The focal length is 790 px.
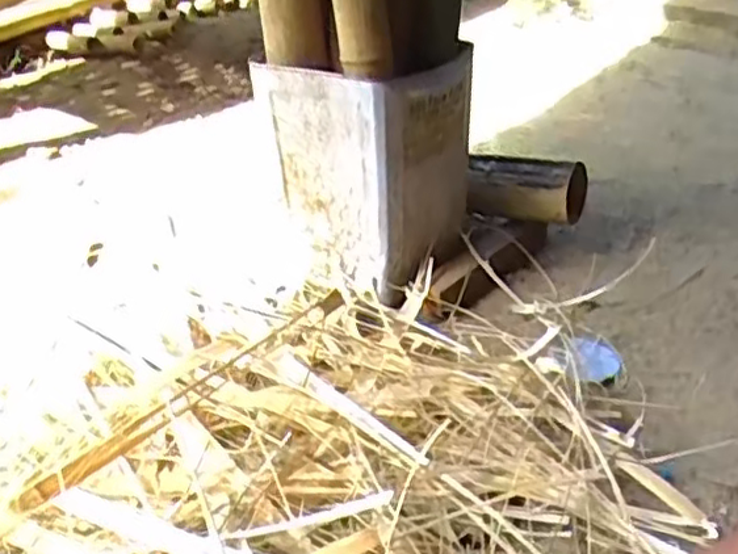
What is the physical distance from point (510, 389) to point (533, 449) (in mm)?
107

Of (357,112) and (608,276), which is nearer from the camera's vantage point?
(357,112)

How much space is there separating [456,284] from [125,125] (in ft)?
4.260

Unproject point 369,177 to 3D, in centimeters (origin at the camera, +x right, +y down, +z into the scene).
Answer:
(0.1, -14.5, 115.3)

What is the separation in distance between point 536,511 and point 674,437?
26.0cm

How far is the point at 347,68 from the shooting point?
108.9 cm

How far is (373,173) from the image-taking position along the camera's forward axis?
114.3 cm

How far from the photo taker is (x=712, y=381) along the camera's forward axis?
1.106 m

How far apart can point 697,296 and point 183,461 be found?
0.896 metres

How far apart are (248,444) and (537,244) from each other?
2.572ft

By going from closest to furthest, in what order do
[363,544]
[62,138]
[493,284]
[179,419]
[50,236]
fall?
[363,544] < [179,419] < [493,284] < [50,236] < [62,138]

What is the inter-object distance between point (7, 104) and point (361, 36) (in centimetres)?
168.7

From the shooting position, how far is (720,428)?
1.014 m

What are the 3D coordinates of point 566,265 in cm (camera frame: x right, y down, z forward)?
(33.9, -1.9, 135.4)

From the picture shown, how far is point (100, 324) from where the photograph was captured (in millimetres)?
1013

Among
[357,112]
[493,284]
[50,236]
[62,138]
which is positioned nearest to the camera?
[357,112]

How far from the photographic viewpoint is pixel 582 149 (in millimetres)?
1925

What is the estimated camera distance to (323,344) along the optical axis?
106.1cm

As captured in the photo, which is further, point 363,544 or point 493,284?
point 493,284

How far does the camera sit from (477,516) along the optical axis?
0.797 meters

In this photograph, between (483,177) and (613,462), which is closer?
(613,462)

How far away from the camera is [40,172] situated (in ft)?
6.063

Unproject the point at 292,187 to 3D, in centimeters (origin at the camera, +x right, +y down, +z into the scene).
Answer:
(-12.4, -14.5, 127.0)
